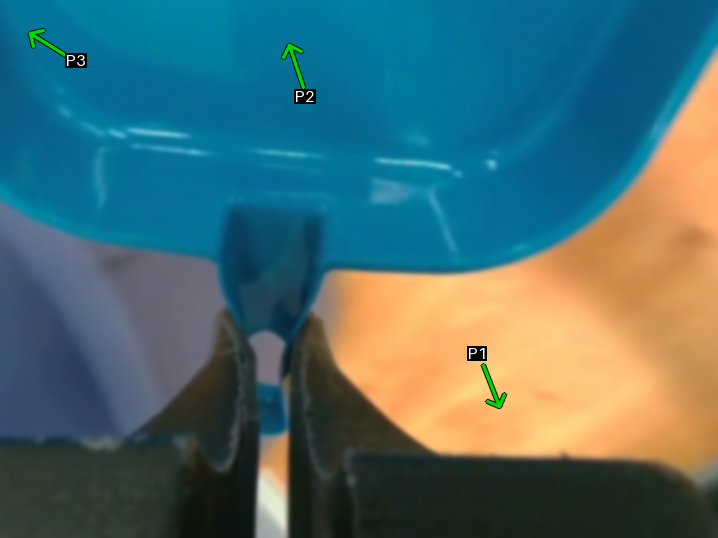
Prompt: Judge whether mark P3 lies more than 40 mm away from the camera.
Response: yes

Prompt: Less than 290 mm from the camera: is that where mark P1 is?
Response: no

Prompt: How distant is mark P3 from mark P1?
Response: about 383 mm

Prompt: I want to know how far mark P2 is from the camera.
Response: about 105 mm

